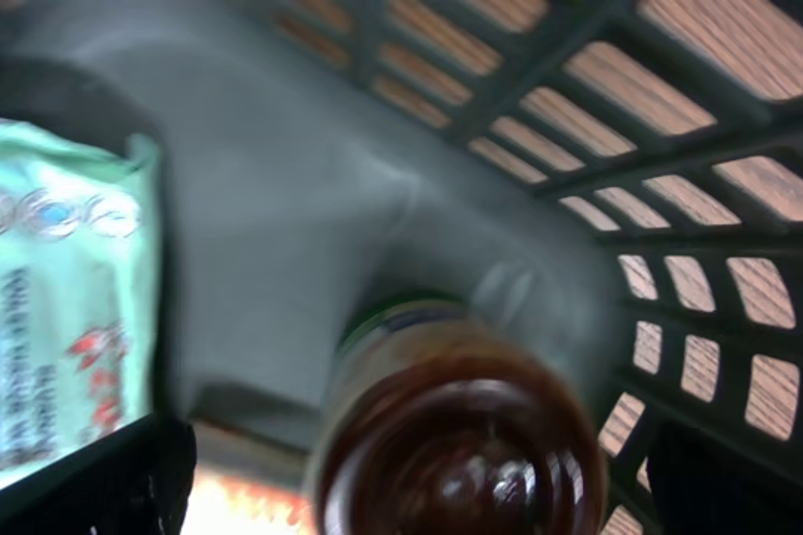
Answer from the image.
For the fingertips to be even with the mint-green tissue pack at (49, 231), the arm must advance 5.6 cm.
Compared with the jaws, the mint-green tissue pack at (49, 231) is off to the left.
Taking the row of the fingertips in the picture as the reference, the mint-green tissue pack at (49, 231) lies above it.
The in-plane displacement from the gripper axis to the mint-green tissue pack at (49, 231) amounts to 10.4 cm left and 2.2 cm up.
